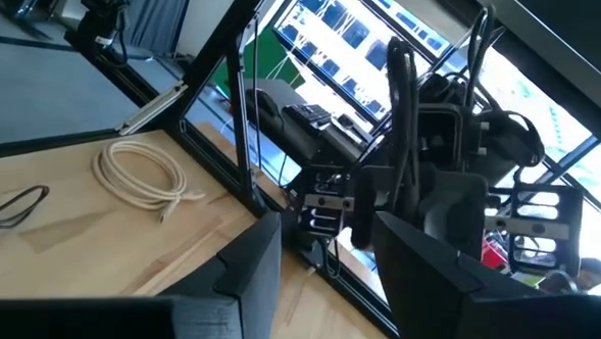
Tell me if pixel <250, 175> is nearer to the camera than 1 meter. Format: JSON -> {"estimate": true}
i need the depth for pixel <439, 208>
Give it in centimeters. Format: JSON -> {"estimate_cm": 19.7}
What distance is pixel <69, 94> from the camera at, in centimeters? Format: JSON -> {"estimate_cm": 193.9}
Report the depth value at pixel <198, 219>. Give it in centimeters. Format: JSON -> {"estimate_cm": 54.9}
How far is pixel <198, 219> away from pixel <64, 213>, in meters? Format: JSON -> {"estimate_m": 0.195}
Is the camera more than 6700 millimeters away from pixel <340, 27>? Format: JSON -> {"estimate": false}
